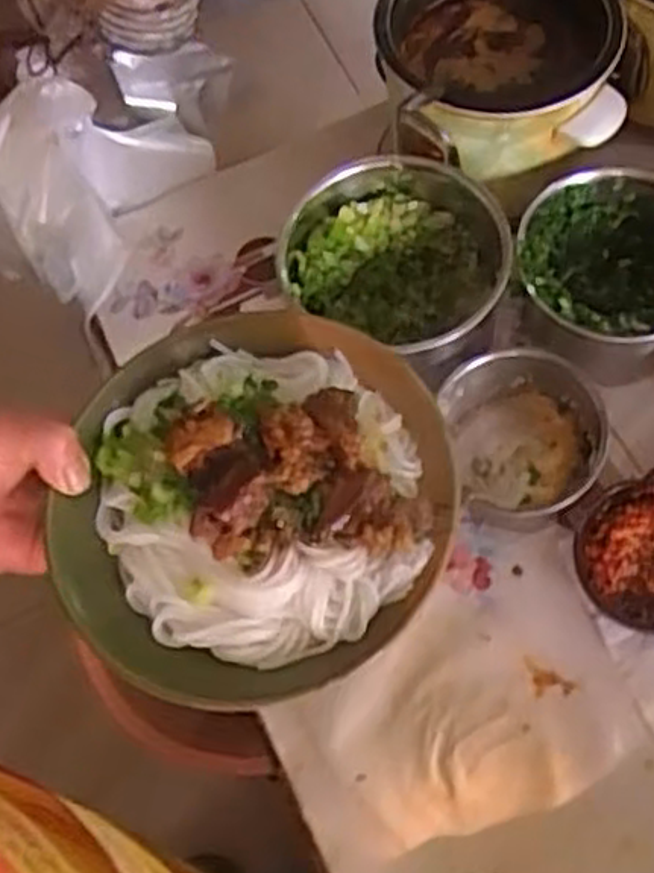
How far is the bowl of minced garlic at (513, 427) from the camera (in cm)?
78.7
